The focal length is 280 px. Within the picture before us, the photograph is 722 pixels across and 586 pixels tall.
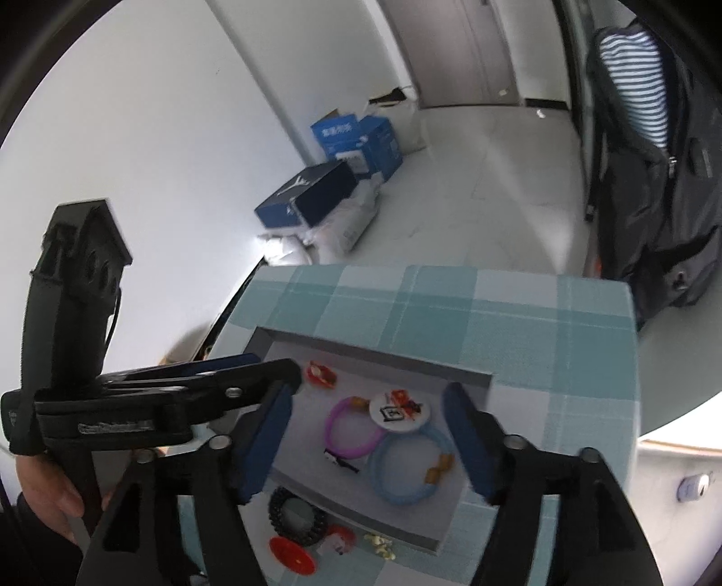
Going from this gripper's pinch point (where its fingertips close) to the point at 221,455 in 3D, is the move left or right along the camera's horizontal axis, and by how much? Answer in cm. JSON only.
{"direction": "left", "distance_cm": 4.2}

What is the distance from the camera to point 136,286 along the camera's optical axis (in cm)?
66.3

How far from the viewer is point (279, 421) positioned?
3.43 inches

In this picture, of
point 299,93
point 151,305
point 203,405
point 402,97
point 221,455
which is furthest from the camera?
point 402,97

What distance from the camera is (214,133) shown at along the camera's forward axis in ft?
2.43

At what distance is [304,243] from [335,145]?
1.759ft

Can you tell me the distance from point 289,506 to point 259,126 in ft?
4.00

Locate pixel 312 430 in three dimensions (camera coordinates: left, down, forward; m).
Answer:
(0.046, 0.096, 0.208)

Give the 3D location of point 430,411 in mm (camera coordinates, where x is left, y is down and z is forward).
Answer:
(-42, 68, 181)

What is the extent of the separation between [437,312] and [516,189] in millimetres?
976

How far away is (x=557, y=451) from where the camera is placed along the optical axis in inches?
5.29

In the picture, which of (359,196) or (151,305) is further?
(359,196)

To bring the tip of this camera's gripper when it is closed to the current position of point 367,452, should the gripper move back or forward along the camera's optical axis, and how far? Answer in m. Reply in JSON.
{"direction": "forward", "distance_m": 0.037}

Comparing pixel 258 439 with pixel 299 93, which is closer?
pixel 258 439

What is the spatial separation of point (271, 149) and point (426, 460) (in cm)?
120.9

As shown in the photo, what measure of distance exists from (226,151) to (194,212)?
26.5cm

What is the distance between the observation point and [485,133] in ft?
4.13

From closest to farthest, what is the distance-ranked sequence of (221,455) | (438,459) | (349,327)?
(221,455) → (438,459) → (349,327)

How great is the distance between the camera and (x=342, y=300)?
27.7 centimetres

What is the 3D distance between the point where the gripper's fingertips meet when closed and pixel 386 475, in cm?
8.6

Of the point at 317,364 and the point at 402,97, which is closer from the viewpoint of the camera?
the point at 317,364

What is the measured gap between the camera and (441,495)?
14.7cm

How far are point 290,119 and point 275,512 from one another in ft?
4.50

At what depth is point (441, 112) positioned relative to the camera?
166.0cm

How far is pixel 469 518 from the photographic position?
0.13m

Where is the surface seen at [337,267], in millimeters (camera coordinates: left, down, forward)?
(36, -51, 308)

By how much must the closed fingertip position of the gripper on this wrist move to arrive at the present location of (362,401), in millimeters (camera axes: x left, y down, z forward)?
(6, 28, 65)
